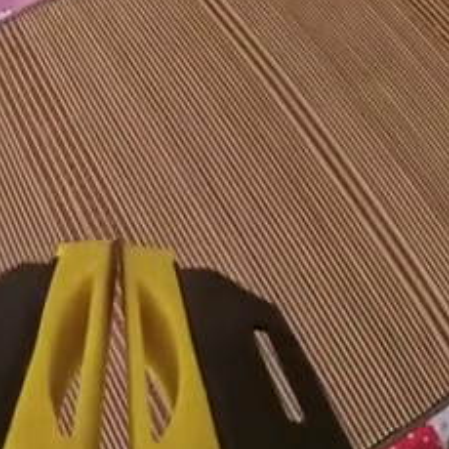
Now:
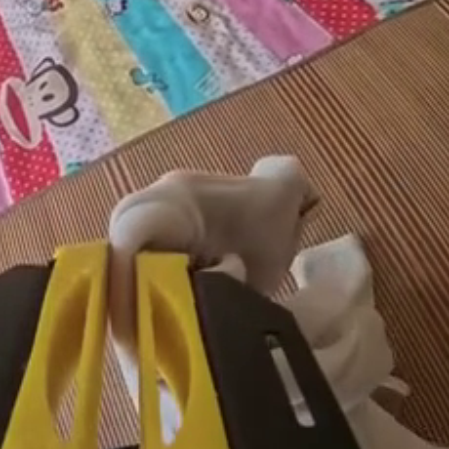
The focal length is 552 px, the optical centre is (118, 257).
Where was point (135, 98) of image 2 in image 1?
out of view
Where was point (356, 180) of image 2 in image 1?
[38, 141]
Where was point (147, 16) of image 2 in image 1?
out of view
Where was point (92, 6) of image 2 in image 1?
out of view
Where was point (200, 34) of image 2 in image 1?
out of view
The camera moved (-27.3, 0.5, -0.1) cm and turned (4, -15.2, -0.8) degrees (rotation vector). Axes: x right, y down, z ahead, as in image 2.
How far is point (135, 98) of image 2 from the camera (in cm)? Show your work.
Match in image 1: out of view, so can't triangulate
Estimated depth: about 103.5 cm
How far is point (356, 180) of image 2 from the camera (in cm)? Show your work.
Match in image 1: (38, 141)
Lens distortion: too large to triangulate
Estimated depth: about 81.1 cm
